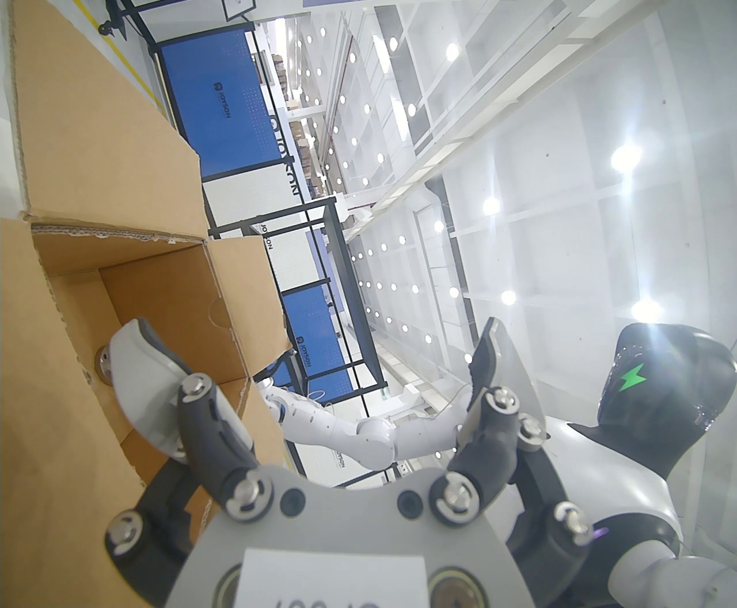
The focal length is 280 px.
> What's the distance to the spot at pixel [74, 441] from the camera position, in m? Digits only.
0.11
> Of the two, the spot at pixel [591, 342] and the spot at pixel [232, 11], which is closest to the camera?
spot at pixel [232, 11]
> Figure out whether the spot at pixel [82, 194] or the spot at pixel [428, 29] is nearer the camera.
spot at pixel [82, 194]
